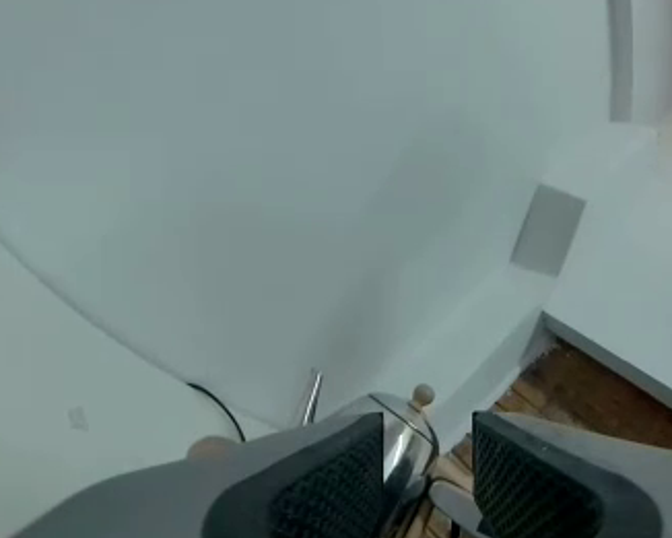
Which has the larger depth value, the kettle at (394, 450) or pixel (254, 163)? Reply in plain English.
Pixel (254, 163) is the more distant one.

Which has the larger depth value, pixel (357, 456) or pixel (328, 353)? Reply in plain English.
Pixel (328, 353) is the more distant one.

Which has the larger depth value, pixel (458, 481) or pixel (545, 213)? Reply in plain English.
Pixel (545, 213) is the more distant one.

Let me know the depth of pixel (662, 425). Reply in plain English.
Around 41 centimeters.

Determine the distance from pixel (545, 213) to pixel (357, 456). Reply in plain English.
About 75 centimeters apart.

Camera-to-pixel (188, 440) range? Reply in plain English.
Roughly 38 centimeters from the viewpoint.

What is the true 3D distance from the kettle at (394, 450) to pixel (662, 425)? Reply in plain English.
That's roughly 70 centimeters.

